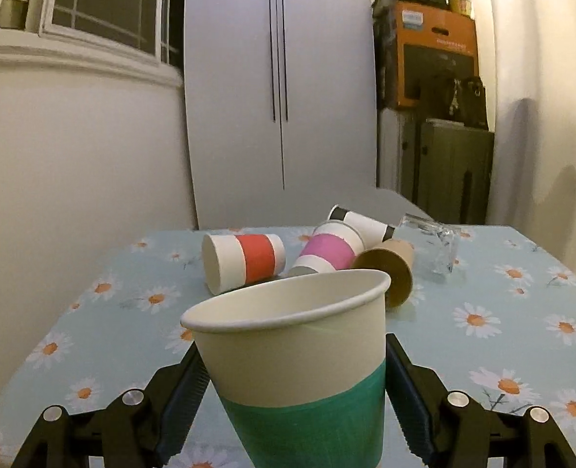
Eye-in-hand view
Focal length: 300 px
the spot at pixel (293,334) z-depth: 71 mm.
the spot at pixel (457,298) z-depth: 317 mm.
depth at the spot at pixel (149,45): 1082 mm.
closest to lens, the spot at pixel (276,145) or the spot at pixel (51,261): The spot at pixel (51,261).
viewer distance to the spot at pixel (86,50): 623 mm.
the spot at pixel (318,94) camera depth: 1418 mm.
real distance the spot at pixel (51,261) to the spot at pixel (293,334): 792 mm.
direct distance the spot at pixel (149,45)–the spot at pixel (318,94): 867 mm.
